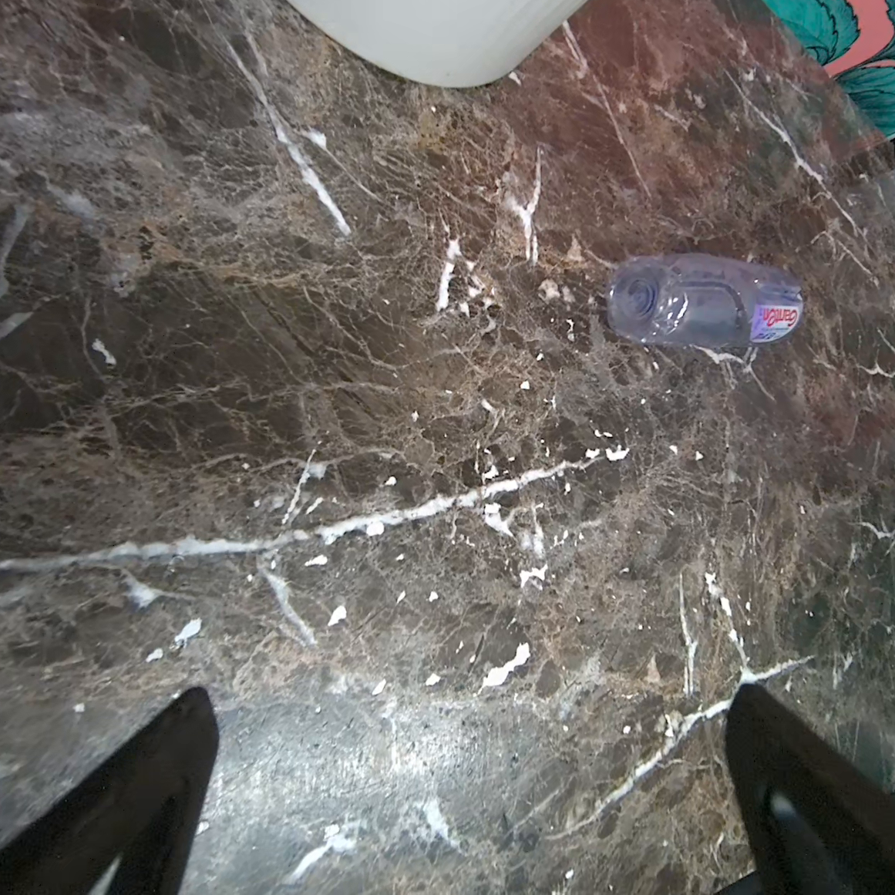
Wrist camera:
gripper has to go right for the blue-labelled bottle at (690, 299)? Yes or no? yes
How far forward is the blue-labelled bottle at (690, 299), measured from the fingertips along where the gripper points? It's 230 millimetres.
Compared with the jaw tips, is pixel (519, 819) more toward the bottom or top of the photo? Pixel (519, 819) is nearer the bottom of the photo than the jaw tips.
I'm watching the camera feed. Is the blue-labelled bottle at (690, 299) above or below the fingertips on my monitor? The blue-labelled bottle at (690, 299) appears above the fingertips in the picture.
